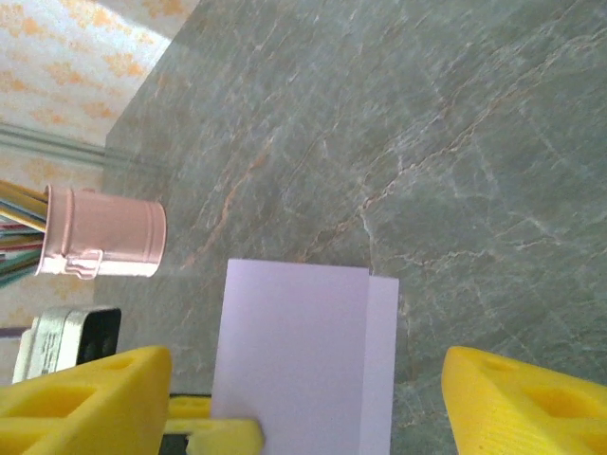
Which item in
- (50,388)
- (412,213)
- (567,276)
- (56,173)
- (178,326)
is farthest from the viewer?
(56,173)

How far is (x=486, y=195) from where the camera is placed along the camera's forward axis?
0.160 meters

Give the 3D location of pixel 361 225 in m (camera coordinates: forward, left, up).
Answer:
(0.210, -0.031, 0.000)

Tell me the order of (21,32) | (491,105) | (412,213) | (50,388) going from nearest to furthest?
(50,388) → (491,105) → (412,213) → (21,32)

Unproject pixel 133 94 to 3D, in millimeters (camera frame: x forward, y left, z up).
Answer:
(601, 284, 212)

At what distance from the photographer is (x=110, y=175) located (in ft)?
2.137

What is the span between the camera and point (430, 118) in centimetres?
18.6

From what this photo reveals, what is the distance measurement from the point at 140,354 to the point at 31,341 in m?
0.145

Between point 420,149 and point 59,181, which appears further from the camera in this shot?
point 59,181

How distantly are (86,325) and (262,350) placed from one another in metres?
0.092

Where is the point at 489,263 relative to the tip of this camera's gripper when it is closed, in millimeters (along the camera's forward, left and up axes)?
(62, -77, 18)

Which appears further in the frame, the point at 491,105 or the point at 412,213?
the point at 412,213

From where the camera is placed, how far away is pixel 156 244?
417 mm

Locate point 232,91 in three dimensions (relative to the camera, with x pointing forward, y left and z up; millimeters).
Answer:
(346, 70, 125)

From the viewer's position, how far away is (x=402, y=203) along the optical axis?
7.54 inches

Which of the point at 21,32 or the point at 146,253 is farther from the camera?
the point at 21,32

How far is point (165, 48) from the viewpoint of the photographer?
1.676 feet

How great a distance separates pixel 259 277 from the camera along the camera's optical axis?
21.0 cm

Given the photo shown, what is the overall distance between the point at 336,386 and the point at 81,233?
0.997 feet

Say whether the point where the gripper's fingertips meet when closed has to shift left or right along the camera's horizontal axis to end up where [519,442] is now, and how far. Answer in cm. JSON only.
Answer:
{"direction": "right", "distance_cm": 3.6}

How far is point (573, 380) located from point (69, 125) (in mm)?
806

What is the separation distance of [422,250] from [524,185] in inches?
2.09

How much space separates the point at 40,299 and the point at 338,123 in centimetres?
64.6

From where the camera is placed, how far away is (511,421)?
0.064 meters

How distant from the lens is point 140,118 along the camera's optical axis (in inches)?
22.04

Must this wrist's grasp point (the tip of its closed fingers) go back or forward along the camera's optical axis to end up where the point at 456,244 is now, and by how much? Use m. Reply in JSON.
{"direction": "forward", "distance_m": 0.074}

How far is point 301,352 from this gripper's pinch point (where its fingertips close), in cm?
11.2
